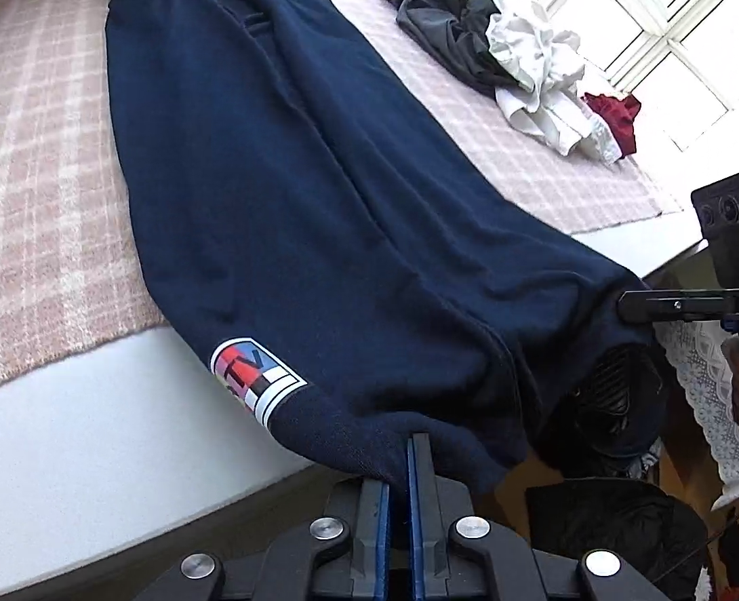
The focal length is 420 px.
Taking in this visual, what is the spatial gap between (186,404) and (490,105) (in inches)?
18.84

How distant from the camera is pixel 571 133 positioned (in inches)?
19.04

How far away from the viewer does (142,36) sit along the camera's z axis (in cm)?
24.5

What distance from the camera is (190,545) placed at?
14.1 cm

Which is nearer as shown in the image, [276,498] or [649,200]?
[276,498]

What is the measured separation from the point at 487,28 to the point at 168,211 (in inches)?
19.24

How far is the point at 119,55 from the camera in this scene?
234 millimetres

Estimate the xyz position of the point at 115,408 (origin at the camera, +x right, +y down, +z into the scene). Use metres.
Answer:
(-0.107, 0.042, 0.146)

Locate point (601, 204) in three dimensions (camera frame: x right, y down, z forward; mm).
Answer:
(295, -130, 466)

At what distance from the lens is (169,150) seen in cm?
20.4

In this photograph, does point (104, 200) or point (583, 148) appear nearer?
point (104, 200)

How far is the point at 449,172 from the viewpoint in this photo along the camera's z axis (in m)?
0.32

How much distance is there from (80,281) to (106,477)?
3.55 inches

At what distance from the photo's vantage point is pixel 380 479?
9.6 centimetres

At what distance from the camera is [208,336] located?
155mm

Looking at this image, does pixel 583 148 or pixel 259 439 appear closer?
pixel 259 439

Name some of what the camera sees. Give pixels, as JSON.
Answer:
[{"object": "navy garment", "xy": [299, 201]}]

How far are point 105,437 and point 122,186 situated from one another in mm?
133
